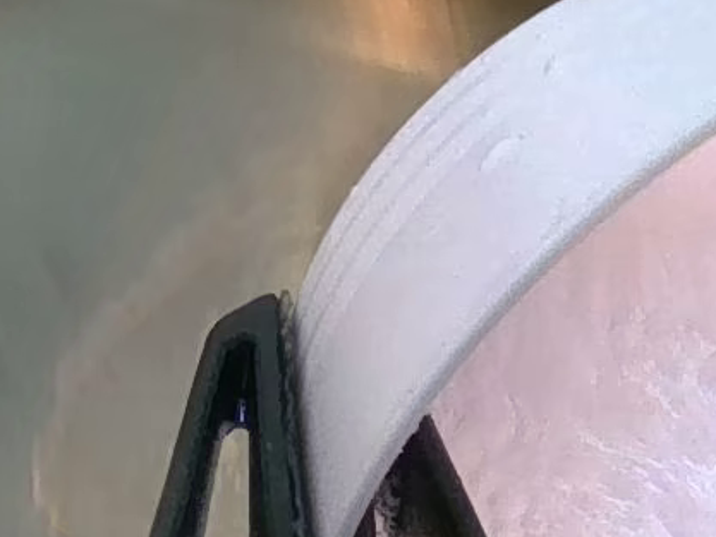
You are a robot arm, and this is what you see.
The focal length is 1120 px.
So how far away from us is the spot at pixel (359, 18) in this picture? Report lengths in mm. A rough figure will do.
Approx. 459 millimetres.

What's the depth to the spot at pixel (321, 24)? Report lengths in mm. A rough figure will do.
Approx. 462 millimetres.

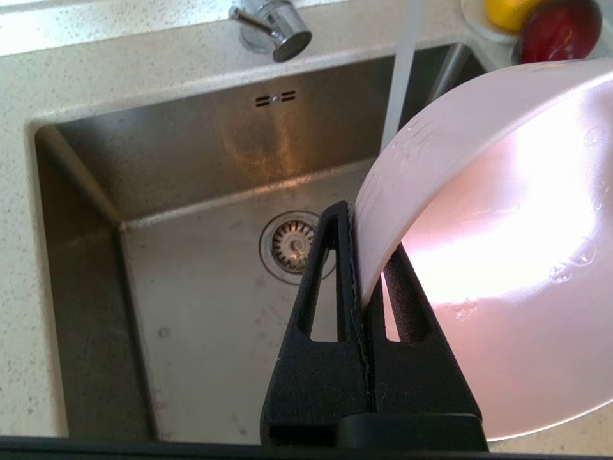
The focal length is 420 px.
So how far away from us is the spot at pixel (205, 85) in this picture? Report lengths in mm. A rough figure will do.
Approx. 431 millimetres.

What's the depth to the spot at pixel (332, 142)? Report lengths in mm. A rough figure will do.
Approx. 565 millimetres.

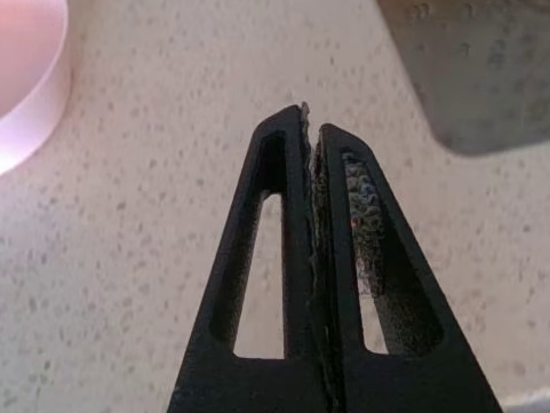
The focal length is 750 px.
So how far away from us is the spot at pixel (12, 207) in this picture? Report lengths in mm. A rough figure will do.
Approx. 321 millimetres.

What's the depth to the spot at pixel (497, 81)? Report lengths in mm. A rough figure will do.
Approx. 591 millimetres.

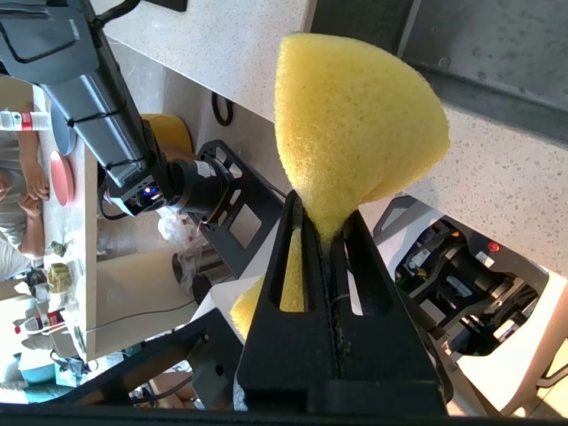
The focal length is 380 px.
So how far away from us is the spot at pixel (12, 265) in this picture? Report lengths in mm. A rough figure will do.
Approx. 3573 millimetres.

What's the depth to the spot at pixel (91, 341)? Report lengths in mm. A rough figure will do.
Approx. 1598 millimetres.

